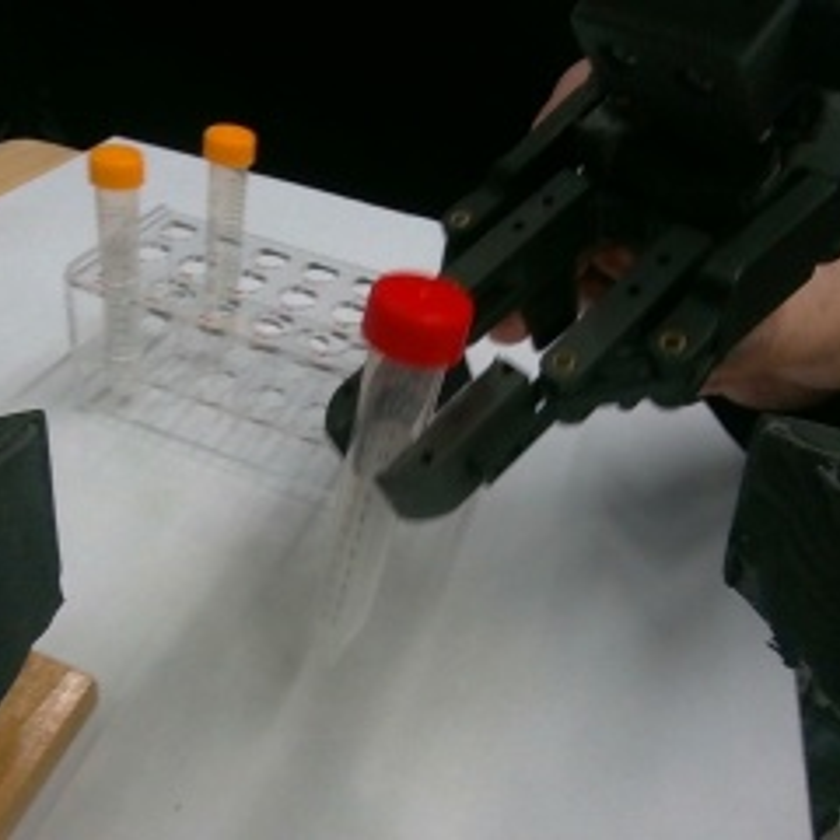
Q1. If the orange cap at x=225, y=138 were picked up and set down at the red cap at x=418, y=316, which way would it have moved across the image: left or right?
A1. right

Q2. Take the red cap at x=418, y=316 as the reference point: in the frame, is the orange cap at x=225, y=138 up or down from it?
A2. up

Q3. Suppose the orange cap at x=225, y=138 doesn't move. Would the red cap at x=418, y=316 have to travel farther from the camera or closer to the camera to reach it?
A3. farther

